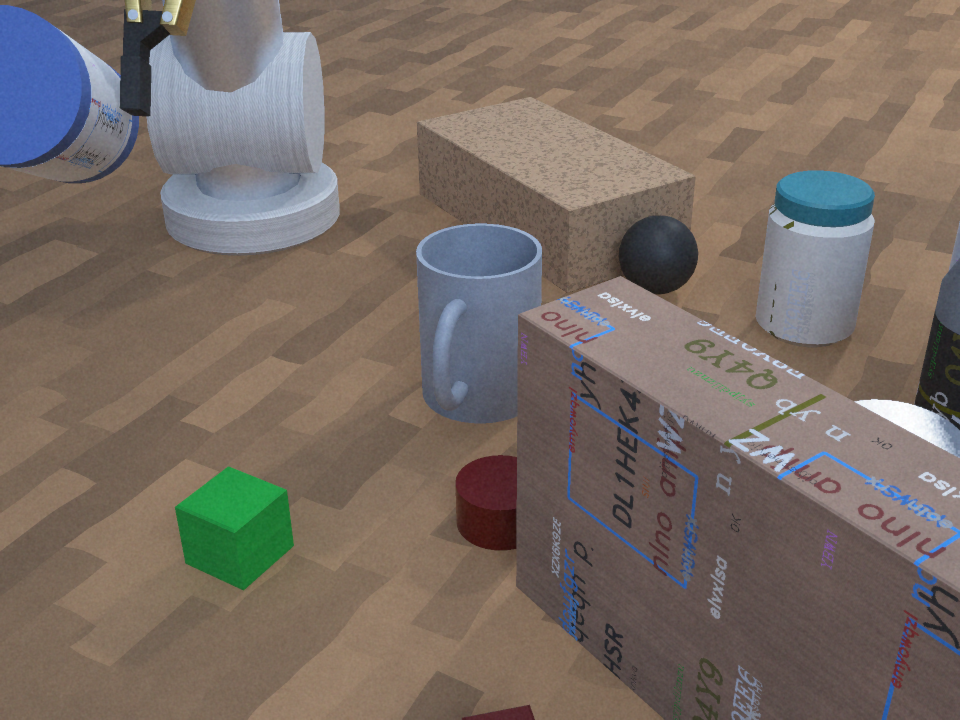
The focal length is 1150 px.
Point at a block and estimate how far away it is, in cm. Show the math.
Position in the image: (235, 527)
Opposite edges: (190, 565), (278, 487)
Size in the image = √((278 - 190)² + (565 - 487)²) = 118 px
Physical size ≈ 6.2 cm
Depth = focal length · physical size / size in the image = 1150 · 6.2 / 118 = 60.4 cm
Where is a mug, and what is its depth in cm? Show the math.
Position in the image: (474, 317)
Opposite edges: (478, 224), (478, 422)
Size in the image = 422 - 224 = 198 px
Physical size ≈ 12.2 cm
Depth = focal length · physical size / size in the image = 1150 · 12.2 / 198 = 70.9 cm
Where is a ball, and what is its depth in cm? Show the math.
Position in the image: (658, 254)
Opposite edges: (625, 235), (693, 271)
Size in the image = √((693 - 625)² + (271 - 235)²) = 77 px
Physical size ≈ 5.4 cm
Depth = focal length · physical size / size in the image = 1150 · 5.4 / 77 = 80.6 cm
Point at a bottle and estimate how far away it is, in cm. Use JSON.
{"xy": [58, 104], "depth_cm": 45.5}
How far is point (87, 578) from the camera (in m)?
0.58
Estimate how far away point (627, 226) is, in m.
0.84
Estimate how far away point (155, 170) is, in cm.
105.5
